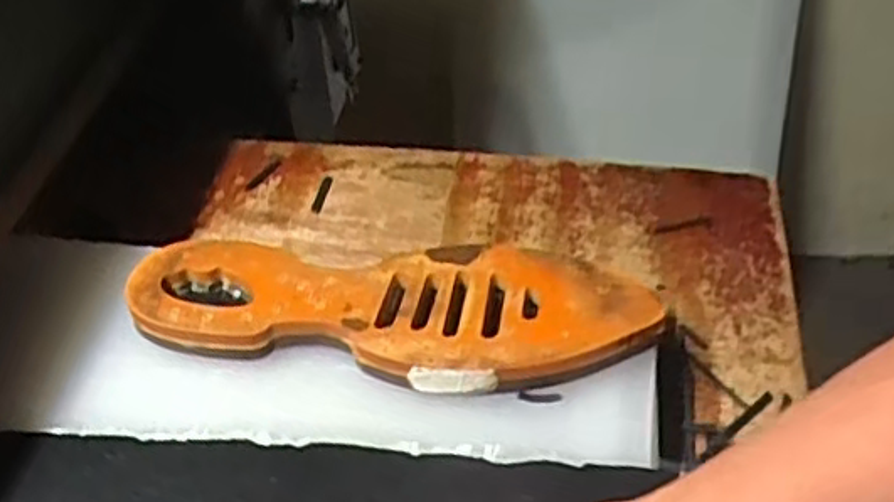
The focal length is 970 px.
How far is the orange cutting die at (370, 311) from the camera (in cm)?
54.4
